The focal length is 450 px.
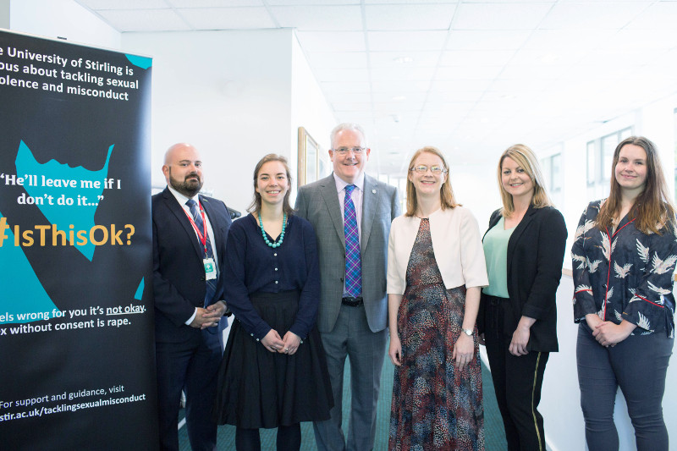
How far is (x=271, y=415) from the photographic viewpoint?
183 centimetres

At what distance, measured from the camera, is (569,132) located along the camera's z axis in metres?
9.47

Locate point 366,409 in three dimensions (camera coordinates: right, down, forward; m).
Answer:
(0.14, 0.88, 2.12)

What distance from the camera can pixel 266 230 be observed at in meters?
1.96

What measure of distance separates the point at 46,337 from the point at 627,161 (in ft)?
7.33

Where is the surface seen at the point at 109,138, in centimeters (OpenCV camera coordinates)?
(-82, -31, 159)

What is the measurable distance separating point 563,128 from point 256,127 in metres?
7.27

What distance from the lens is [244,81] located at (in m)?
4.05

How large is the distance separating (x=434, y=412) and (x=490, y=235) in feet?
2.66

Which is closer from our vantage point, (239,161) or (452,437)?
(452,437)

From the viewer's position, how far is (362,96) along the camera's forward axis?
623cm

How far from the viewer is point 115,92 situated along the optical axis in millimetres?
1605

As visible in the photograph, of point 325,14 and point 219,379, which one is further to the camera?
point 325,14

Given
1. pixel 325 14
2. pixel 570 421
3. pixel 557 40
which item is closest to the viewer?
pixel 570 421

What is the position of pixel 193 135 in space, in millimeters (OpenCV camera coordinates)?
(-1338, -827, 4109)

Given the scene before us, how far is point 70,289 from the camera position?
153 cm

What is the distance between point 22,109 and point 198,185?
2.60ft

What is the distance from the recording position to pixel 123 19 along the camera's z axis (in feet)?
12.5

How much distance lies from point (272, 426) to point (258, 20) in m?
3.28

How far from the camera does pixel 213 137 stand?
4105 millimetres

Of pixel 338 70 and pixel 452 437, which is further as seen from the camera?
pixel 338 70

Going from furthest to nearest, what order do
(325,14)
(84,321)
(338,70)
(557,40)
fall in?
(338,70)
(557,40)
(325,14)
(84,321)

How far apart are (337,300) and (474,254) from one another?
65 cm
